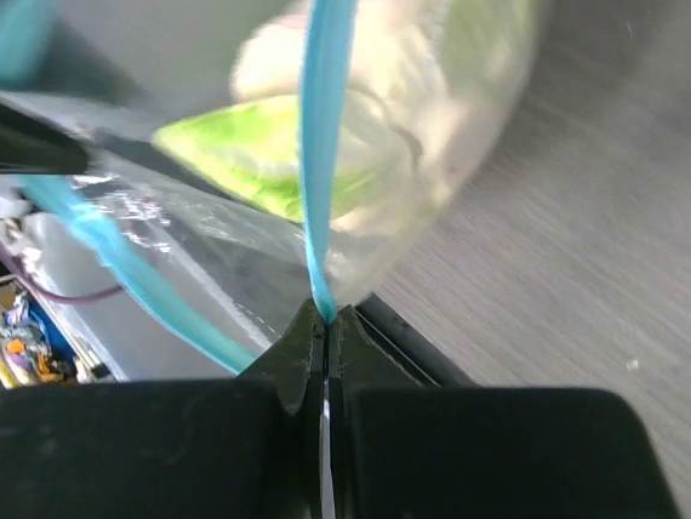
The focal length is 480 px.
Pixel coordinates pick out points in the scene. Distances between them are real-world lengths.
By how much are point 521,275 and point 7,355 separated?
3.681m

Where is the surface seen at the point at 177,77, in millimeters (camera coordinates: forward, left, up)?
(481, 173, 188)

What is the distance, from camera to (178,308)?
186 millimetres

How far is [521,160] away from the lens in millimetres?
301

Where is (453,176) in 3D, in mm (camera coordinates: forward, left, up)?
(183, -42, 32)

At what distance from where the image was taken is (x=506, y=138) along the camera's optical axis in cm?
30.2

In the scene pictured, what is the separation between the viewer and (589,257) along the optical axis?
29.5 cm

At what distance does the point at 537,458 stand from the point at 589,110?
28.6 centimetres

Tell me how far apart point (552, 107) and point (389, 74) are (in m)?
0.165

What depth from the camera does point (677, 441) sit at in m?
0.298

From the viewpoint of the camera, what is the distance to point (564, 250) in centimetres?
30.3

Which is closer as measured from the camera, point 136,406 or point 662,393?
point 136,406

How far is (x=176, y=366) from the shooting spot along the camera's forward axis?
684 millimetres

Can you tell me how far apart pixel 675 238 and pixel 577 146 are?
0.074 m

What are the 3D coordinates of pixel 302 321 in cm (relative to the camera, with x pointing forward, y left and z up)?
(11.8, 1.1, -1.5)

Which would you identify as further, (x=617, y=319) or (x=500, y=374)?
(x=500, y=374)

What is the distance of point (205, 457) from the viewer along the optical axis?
3.3cm

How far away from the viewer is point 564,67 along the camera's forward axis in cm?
27.0

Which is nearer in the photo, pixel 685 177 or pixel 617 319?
pixel 685 177

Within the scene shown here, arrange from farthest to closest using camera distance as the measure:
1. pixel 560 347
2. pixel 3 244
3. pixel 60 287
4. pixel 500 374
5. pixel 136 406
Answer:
pixel 3 244
pixel 60 287
pixel 500 374
pixel 560 347
pixel 136 406

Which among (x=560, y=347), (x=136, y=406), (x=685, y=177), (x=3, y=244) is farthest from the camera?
(x=3, y=244)

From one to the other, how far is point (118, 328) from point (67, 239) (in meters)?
0.176

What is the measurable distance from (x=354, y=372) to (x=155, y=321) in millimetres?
656
